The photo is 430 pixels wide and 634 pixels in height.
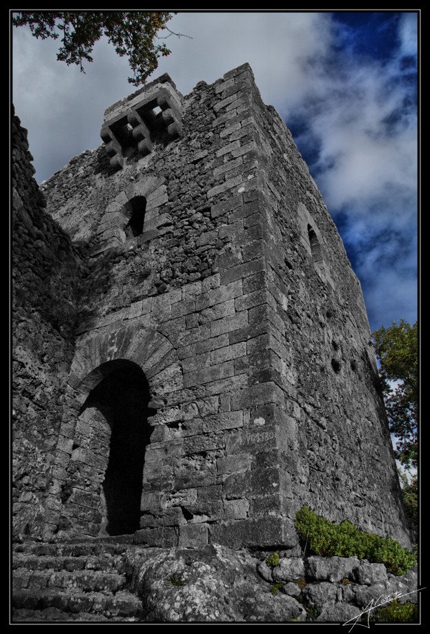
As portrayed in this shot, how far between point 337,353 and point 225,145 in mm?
3963

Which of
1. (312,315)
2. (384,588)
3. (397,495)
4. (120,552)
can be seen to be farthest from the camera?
(397,495)

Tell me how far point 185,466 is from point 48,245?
410 cm

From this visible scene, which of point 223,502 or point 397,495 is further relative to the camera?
point 397,495

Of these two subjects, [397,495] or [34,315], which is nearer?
[34,315]

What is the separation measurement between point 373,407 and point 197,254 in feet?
17.5

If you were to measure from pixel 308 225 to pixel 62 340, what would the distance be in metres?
5.11

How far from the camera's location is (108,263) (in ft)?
24.3

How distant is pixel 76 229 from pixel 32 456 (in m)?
4.54

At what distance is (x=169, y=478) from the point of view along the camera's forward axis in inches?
194

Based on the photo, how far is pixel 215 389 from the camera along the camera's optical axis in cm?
515

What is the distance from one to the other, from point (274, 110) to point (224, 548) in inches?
306

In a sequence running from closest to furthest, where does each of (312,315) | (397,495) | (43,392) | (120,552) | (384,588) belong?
(384,588), (120,552), (43,392), (312,315), (397,495)

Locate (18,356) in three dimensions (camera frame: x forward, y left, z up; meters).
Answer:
(5.77, 2.51, -0.51)

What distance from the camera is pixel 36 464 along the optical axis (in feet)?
18.2

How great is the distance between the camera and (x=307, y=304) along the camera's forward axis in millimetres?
7000

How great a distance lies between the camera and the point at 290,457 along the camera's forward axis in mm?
4750

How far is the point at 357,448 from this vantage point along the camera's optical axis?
7.26 m

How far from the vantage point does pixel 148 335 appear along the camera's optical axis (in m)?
6.09

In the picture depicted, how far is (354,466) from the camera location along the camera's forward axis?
684cm

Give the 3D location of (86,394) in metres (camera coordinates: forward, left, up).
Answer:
(6.36, 1.81, -1.10)

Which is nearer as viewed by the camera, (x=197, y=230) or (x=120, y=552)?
(x=120, y=552)

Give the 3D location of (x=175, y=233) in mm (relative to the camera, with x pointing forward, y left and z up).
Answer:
(6773, 591, 1248)
